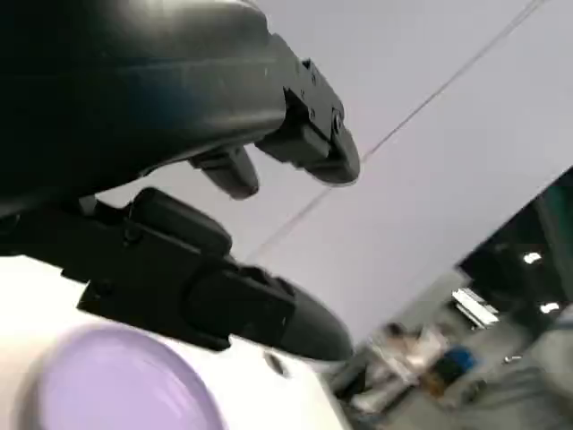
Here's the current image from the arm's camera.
What depth does the camera see point column 479, row 329 at? No need to be exact.
3683 mm.
Of point column 451, row 154 and the plate at column 117, row 390, which is a longer way from the camera?
Point column 451, row 154.
Point column 97, row 360 is how far from the camera? No need to be exact.
323 mm.
farther from camera: point column 440, row 150 or point column 533, row 312?
Point column 533, row 312.
depth of point column 408, row 29
No need to be exact.
534 mm.
depth from camera for point column 519, row 202
No need to be exact.
703 mm.
Estimate how far point column 408, row 29 lies from the plate at column 117, row 390 in the physical scene. No need to be exact.
600 mm.
